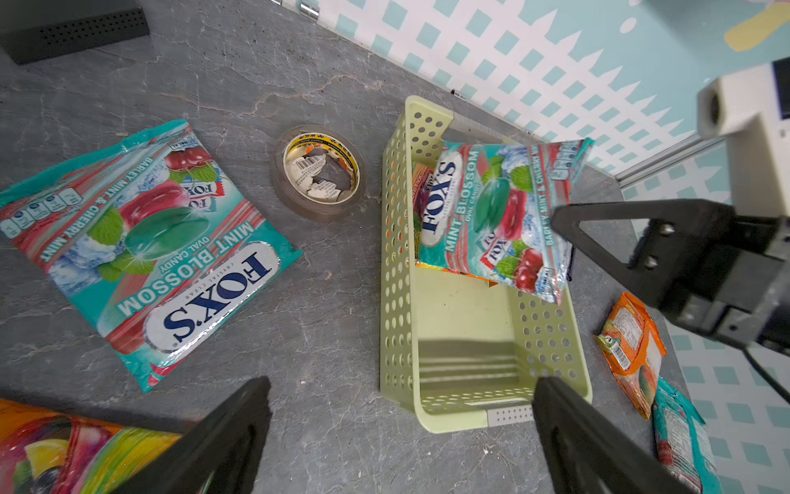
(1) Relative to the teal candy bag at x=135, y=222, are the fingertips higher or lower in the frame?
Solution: Lower.
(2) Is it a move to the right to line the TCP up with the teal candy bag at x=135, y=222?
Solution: No.
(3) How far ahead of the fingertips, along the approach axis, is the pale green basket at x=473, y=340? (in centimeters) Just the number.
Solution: 18
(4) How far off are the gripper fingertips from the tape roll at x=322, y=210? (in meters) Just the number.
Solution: 0.21
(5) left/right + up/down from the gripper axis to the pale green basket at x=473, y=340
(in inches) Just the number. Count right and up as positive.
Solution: [4, -6]
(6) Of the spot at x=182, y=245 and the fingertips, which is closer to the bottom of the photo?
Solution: The fingertips.
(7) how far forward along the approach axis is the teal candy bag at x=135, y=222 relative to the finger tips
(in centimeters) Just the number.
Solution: 13
